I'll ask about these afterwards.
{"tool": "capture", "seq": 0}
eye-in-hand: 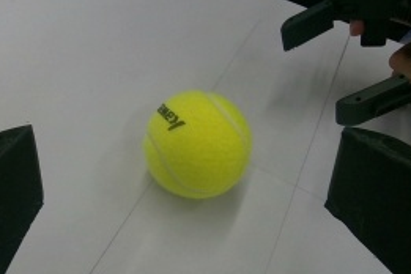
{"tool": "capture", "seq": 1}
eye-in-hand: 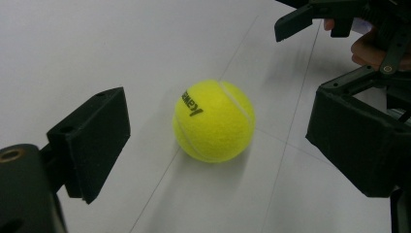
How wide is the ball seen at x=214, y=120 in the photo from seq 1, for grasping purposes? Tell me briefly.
Probably around 2.4in.
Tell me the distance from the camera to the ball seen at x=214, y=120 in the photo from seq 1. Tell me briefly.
The depth is 5.7in.
